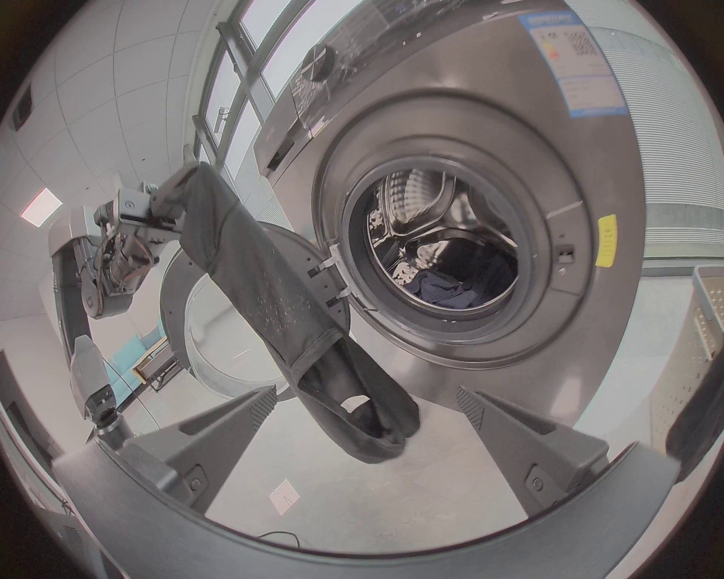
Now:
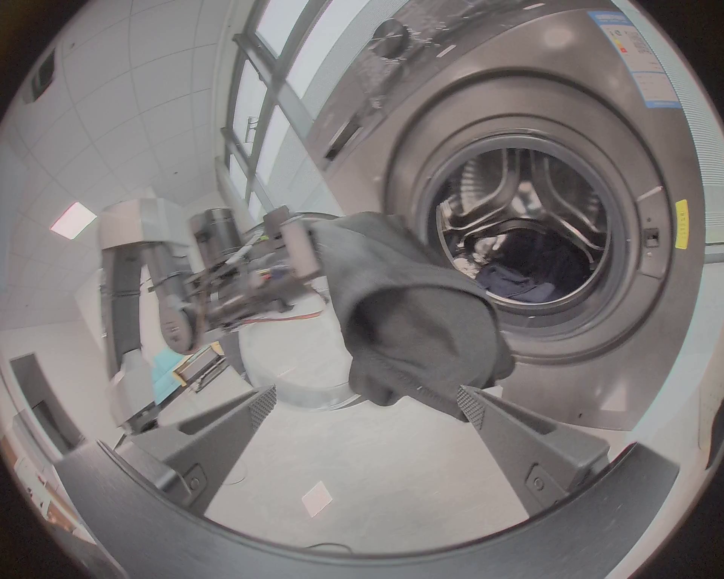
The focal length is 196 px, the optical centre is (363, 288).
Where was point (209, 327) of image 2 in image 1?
moved
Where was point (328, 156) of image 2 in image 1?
[270, 166]
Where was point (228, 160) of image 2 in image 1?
[197, 149]
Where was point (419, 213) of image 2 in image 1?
[342, 224]
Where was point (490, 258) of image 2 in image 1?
[431, 263]
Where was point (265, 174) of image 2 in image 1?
[234, 166]
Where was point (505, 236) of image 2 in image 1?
[446, 243]
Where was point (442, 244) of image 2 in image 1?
[368, 251]
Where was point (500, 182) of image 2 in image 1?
[439, 192]
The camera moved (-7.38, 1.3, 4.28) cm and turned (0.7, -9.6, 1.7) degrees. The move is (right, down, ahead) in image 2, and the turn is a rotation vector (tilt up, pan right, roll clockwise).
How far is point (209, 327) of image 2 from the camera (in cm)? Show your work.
Match in image 1: it moved, so can't triangulate
Depth ≈ 16.4 cm
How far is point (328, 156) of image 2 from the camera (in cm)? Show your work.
Match in image 1: (270, 166)
Lens distortion: too large to triangulate
Depth ≈ 34.4 cm
